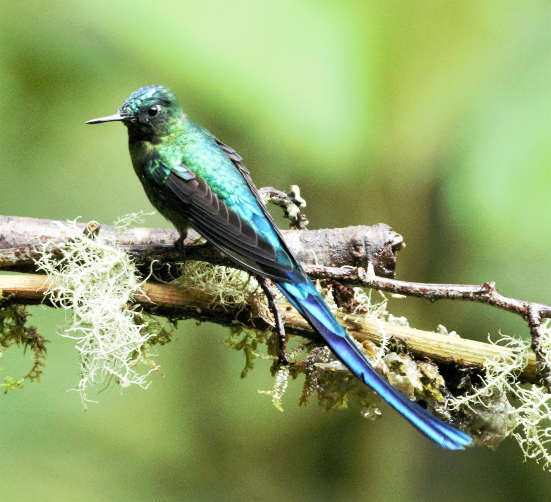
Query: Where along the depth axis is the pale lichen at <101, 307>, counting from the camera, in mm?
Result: Roughly 279 millimetres from the viewpoint.
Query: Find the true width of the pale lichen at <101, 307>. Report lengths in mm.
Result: About 30 millimetres across.
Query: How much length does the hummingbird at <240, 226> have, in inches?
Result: Around 6.4 inches long.
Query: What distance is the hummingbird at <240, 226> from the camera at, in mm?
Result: 278 millimetres.
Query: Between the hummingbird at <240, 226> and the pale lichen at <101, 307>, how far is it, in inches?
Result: It's about 2.1 inches.
